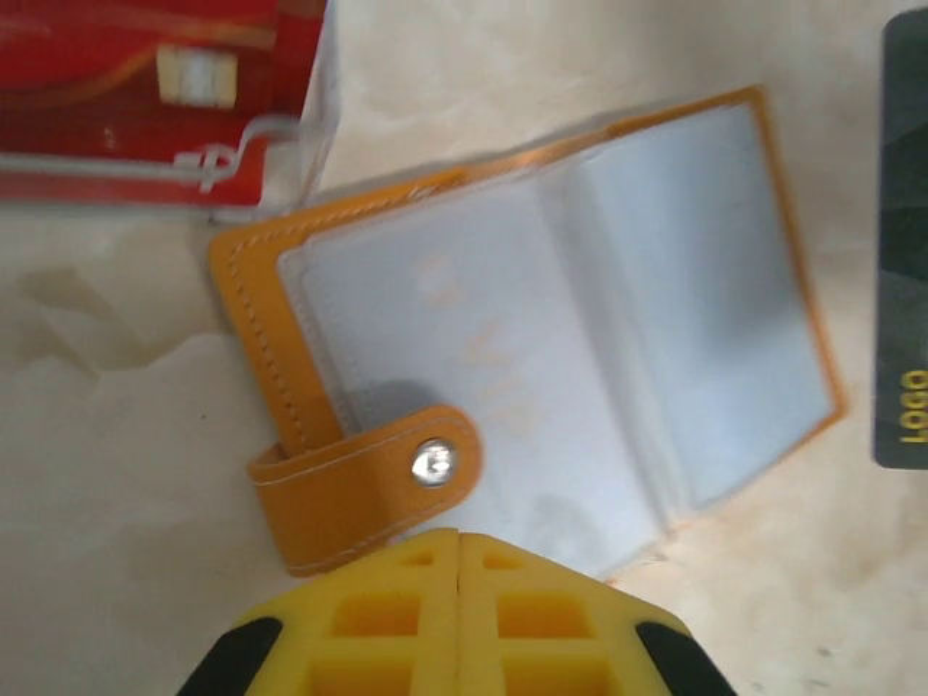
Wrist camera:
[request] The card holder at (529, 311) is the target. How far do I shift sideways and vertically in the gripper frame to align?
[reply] 1.6cm right, 2.4cm up
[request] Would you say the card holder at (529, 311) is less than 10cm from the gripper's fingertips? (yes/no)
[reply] yes
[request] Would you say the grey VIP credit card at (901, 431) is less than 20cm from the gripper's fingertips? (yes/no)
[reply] yes
